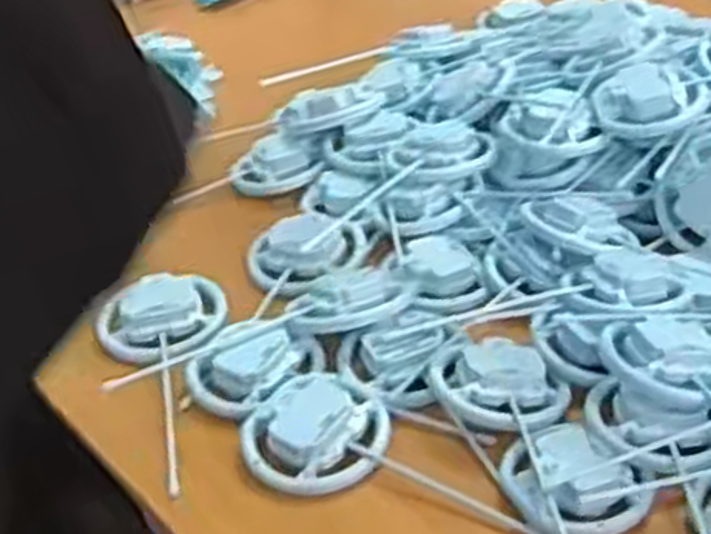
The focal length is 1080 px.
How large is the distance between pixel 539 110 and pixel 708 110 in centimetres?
16.8

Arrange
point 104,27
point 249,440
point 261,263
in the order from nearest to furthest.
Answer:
point 104,27 → point 249,440 → point 261,263

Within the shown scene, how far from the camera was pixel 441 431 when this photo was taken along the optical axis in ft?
2.628

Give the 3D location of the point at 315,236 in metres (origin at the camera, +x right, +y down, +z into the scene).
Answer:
(-0.034, -0.026, 1.006)

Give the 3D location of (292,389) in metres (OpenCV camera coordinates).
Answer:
(-0.046, 0.094, 0.822)

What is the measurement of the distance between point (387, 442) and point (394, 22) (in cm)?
101.8

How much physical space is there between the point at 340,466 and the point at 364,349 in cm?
12.2

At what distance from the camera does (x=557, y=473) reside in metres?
0.715

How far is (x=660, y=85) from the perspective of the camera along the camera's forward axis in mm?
972

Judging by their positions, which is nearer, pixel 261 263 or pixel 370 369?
pixel 370 369

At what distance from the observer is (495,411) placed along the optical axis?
776 mm

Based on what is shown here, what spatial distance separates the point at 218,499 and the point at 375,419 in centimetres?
12.7

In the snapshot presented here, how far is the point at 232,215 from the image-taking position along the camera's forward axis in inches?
43.58

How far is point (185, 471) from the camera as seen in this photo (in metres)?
0.810

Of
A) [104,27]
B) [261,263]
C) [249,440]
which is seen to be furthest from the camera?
[261,263]

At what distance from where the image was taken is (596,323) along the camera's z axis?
822 mm

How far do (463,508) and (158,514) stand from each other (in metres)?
0.219

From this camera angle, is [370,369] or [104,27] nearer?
[104,27]

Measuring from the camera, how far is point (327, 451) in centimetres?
77.2

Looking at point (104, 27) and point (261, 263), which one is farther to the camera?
point (261, 263)

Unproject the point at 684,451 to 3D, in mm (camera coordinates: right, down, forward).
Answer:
(235, 132, 742)

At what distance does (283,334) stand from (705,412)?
34.2cm

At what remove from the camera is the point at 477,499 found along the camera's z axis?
2.434 ft
